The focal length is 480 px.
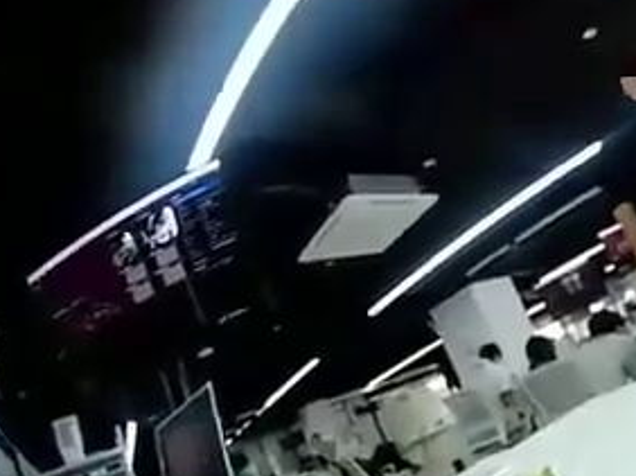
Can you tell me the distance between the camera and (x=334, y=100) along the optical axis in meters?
2.97

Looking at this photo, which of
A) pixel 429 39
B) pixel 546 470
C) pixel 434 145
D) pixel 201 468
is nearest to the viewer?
pixel 546 470

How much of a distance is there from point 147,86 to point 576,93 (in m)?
3.02

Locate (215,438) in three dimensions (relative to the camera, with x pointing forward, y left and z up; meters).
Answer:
(0.888, 0.229, -0.372)

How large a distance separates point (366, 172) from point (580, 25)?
1.86 m

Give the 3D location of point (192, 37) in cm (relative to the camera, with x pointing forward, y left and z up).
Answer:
(221.9, 70.9, 100.2)

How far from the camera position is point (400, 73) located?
2.90 m

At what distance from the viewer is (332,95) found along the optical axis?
293.0 centimetres

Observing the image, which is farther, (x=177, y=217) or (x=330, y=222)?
(x=330, y=222)

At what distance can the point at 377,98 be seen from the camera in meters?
3.04

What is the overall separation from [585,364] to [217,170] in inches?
84.73

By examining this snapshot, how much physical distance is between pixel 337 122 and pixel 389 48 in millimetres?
627

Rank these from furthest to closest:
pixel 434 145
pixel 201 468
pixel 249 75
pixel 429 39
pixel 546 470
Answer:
1. pixel 434 145
2. pixel 429 39
3. pixel 249 75
4. pixel 201 468
5. pixel 546 470

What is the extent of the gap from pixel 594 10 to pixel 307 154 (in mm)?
2139

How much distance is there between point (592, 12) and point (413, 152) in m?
1.65

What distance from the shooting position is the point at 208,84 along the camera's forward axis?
97.66 inches

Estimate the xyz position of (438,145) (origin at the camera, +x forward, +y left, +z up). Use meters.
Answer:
(3.560, -0.878, 0.721)

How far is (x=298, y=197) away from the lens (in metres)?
3.66

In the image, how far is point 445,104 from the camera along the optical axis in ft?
10.51

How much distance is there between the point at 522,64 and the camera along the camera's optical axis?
2965 mm

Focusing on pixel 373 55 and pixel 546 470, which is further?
pixel 373 55

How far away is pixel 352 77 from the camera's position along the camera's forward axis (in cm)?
284.5
